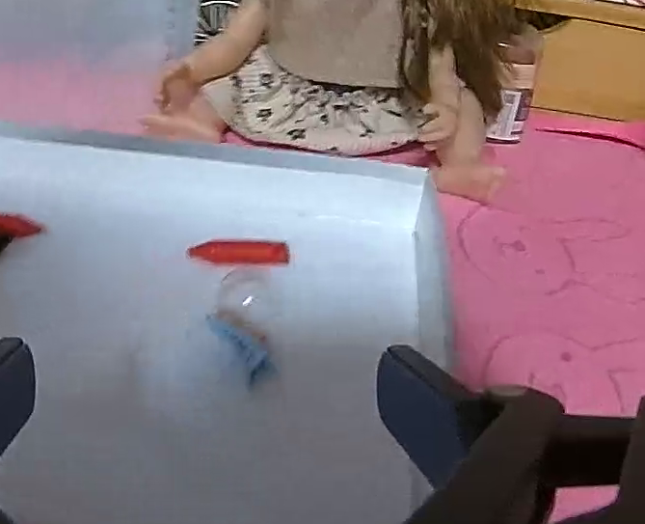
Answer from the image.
### What depth does the camera see the surface at (502, 508) at?
7.0 cm

### What depth does the camera see the surface at (316, 449) at?
24.3 cm

### What depth does the camera see the surface at (503, 480) at?
7.5 cm

### What depth does the camera see the surface at (187, 441) at?
24.0 cm

### What depth does the camera see the surface at (131, 96) at?
43.4 cm

### What depth does the camera see the surface at (195, 316) at?
29.1 cm

